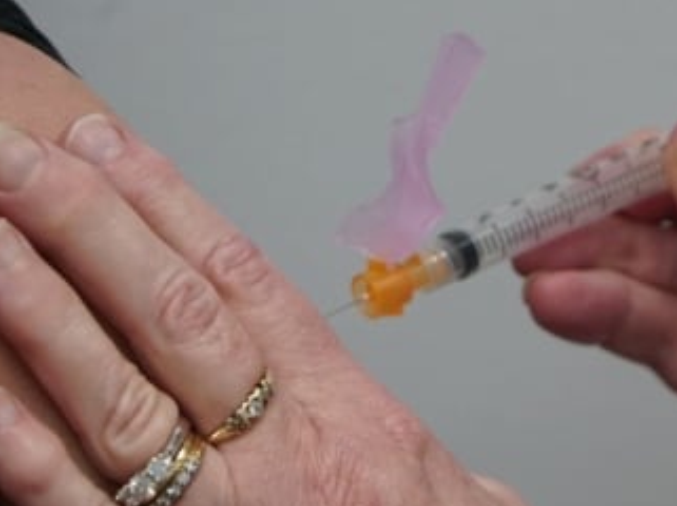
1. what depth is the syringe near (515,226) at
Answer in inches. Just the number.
18.8
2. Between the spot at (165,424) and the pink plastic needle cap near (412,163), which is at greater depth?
pink plastic needle cap near (412,163)
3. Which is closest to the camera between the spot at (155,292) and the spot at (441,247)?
spot at (155,292)
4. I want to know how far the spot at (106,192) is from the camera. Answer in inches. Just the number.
15.8
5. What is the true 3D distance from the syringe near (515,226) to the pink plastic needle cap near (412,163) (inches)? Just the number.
1.2
